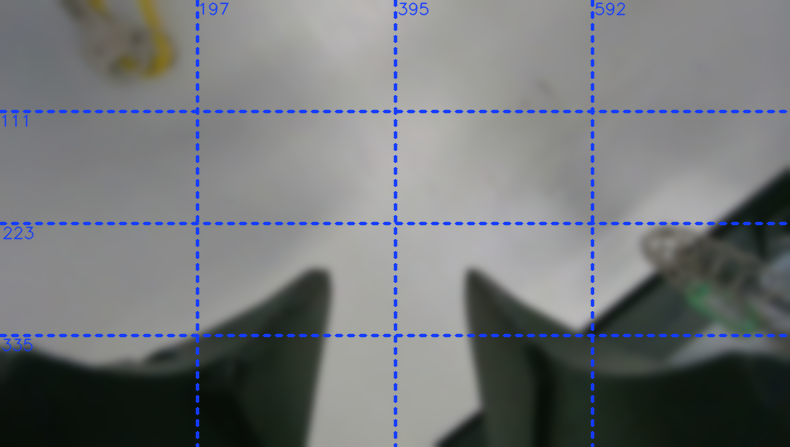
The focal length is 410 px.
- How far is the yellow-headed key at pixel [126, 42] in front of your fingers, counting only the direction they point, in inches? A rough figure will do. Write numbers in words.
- Four inches
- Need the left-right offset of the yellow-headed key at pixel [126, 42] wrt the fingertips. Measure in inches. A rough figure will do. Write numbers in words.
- Left by five inches
